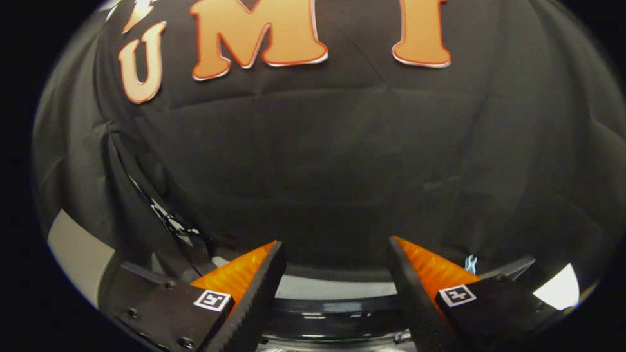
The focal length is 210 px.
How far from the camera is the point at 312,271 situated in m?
1.063

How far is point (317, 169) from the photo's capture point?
24.80 inches

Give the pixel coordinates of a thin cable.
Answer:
(169, 221)

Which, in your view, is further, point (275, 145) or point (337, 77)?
point (275, 145)

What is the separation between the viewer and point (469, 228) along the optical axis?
717 mm

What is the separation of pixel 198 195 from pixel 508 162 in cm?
125.4

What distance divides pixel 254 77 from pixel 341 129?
28.4 centimetres

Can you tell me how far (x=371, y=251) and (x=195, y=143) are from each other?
0.866 metres

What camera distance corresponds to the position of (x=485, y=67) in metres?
0.359

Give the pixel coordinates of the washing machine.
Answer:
(336, 308)

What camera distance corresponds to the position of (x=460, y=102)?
440 millimetres

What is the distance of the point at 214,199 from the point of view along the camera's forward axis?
0.825 m

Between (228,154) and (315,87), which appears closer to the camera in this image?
(315,87)

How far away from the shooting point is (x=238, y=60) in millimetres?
449

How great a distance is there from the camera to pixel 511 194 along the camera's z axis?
1.850 ft

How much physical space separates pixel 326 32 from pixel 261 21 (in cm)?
17.5

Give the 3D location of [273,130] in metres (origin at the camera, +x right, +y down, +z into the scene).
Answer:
(-0.112, -0.143, 0.571)

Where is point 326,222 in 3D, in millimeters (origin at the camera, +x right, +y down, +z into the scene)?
(47, 199, 771)

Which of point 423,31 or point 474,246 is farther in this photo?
point 474,246

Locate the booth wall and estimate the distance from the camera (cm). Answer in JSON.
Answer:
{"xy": [336, 147], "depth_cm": 57.5}
